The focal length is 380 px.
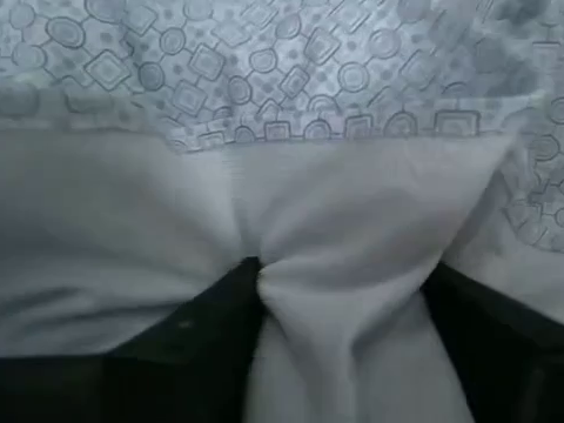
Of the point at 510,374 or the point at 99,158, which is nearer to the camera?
the point at 510,374

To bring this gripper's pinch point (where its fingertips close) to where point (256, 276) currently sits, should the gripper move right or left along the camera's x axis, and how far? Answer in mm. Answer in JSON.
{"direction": "left", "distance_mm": 25}

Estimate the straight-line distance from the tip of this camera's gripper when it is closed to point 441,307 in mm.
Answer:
27

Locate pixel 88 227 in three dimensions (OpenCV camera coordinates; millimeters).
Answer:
(-51, 4, 106)

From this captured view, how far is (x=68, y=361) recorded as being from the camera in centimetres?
3.7

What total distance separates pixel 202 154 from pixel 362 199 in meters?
0.046

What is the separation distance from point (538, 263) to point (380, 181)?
0.159ft

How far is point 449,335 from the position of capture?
8.7 cm

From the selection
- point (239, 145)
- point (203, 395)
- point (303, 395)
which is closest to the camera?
point (203, 395)

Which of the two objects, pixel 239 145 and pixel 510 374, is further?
pixel 239 145

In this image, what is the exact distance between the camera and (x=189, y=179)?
10.5 cm

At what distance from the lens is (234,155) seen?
108mm

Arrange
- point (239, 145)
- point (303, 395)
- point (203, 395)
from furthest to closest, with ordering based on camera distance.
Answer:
1. point (239, 145)
2. point (303, 395)
3. point (203, 395)

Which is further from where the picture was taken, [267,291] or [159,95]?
[159,95]

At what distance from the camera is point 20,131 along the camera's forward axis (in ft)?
0.380

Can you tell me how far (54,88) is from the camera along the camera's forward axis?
11.3cm

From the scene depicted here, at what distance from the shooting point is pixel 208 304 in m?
0.078

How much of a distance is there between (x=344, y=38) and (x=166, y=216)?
7.1 cm

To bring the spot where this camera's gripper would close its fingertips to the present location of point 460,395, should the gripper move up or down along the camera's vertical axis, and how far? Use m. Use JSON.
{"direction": "down", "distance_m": 0.022}

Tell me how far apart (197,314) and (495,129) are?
8.9cm

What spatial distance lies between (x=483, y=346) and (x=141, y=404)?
64 millimetres

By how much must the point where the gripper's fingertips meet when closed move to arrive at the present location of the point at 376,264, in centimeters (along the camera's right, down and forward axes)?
(0.4, -0.6, -1.7)

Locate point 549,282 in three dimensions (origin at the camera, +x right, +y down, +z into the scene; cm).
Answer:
(7.0, 1.9, 9.4)

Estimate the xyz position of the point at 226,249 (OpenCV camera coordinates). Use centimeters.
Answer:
(-1.4, 1.0, 10.0)

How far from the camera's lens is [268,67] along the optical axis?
110mm

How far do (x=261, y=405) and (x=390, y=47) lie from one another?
0.099 metres

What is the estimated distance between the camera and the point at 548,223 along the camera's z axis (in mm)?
98
